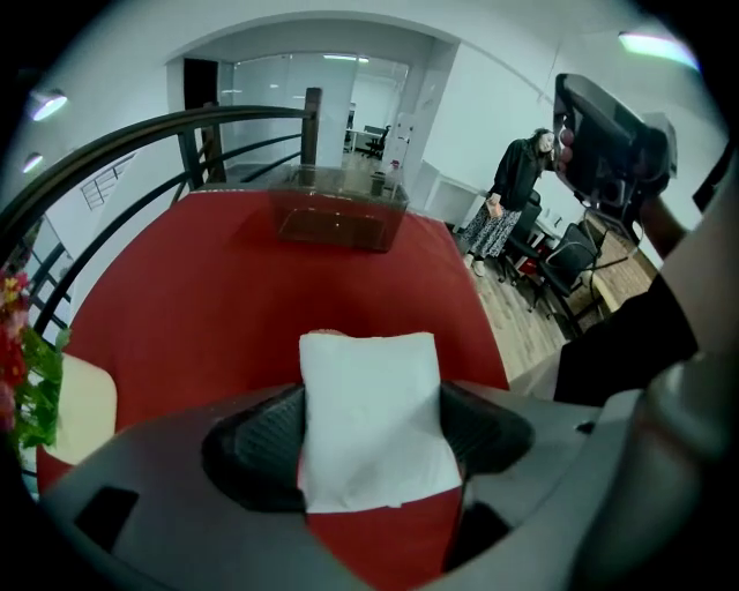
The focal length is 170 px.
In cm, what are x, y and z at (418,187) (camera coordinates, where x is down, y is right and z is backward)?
(-120.2, 49.9, -171.1)

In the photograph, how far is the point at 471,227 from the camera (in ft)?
5.24

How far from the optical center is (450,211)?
210.0cm

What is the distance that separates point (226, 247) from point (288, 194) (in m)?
0.16

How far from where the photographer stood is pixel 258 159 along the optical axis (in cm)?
304.3

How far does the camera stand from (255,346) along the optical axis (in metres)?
0.18

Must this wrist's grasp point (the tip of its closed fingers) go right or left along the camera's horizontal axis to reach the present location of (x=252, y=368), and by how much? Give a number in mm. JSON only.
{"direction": "left", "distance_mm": 142}

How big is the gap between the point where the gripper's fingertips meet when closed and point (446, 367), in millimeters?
139

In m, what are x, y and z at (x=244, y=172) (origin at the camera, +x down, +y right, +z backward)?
(-2.547, -2.666, -2.636)

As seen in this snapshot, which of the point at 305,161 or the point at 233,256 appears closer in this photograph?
the point at 233,256

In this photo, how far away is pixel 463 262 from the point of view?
1.219 feet

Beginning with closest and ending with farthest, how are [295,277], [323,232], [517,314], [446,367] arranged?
[446,367] → [295,277] → [323,232] → [517,314]

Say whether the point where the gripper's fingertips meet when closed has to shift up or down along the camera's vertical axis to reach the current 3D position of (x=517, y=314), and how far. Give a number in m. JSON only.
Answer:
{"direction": "down", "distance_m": 0.147}

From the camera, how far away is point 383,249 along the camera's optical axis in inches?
12.82

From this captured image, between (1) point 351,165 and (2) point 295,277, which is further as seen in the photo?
(1) point 351,165

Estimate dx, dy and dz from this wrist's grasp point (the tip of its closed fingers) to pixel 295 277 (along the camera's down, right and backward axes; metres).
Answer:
(-0.081, -0.127, -0.138)

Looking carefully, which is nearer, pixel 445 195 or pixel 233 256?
pixel 233 256

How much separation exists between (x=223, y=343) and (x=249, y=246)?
7.26 inches

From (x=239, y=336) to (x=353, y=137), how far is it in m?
6.95

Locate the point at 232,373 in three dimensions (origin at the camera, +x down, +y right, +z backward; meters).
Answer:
(0.086, -0.156, -0.151)

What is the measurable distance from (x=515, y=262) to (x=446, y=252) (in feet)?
8.50

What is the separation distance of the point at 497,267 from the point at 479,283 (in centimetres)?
64.0

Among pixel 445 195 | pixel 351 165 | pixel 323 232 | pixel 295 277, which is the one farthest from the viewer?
pixel 351 165

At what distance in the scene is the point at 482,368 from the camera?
216mm

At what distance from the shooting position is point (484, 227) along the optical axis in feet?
4.85

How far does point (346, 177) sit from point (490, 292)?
1842 millimetres

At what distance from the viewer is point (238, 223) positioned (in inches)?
11.97
